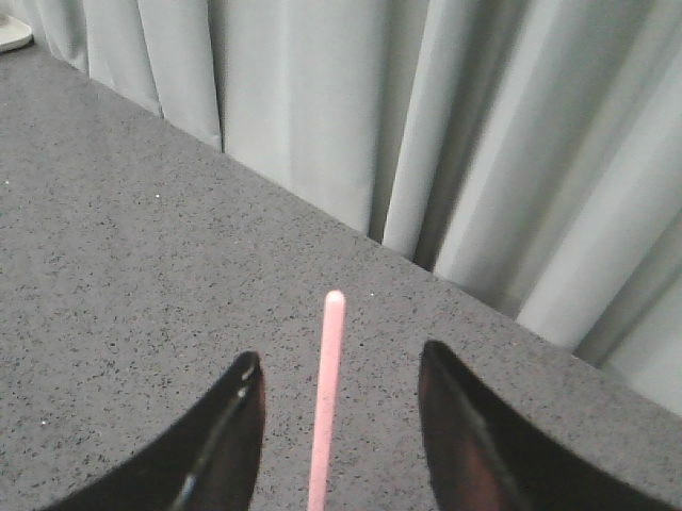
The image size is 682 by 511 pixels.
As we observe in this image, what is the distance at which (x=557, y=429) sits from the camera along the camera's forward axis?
0.386 m

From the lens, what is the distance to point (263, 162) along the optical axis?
56.1 cm

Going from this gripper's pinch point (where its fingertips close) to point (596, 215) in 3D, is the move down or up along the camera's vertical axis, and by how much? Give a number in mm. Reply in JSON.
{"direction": "up", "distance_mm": 52}

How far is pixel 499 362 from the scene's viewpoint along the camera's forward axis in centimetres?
42.4

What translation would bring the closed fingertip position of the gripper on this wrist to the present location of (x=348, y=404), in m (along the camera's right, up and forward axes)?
(0.005, -0.084, 0.262)

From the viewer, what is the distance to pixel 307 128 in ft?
1.599

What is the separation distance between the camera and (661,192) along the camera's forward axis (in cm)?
34.2

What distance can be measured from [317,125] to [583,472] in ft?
1.427

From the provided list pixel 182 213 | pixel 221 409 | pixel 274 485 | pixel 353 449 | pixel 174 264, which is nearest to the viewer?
pixel 221 409

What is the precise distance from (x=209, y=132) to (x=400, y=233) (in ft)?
0.802

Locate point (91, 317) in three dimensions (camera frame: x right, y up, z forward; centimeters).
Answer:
(-18.8, -5.7, 40.4)

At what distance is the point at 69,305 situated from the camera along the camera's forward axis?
0.409 metres

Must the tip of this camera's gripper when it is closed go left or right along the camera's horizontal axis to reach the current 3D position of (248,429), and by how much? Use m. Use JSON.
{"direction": "left", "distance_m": 0.019}

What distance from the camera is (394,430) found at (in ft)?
1.207

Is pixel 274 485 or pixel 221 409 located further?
pixel 274 485

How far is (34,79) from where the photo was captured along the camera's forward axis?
650 mm

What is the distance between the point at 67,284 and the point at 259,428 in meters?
0.380

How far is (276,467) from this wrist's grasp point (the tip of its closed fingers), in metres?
0.252

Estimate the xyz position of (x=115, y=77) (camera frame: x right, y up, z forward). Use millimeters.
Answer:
(-265, 199, 632)

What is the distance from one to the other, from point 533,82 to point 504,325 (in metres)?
0.203

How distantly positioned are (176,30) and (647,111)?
1.348 feet

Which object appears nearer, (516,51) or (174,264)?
(516,51)

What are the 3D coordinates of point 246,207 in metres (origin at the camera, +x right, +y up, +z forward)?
(-0.091, 0.036, 0.524)

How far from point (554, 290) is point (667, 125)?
0.155 m

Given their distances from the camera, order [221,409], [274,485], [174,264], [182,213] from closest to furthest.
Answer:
[221,409] → [274,485] → [174,264] → [182,213]

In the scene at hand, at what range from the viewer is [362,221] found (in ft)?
1.711
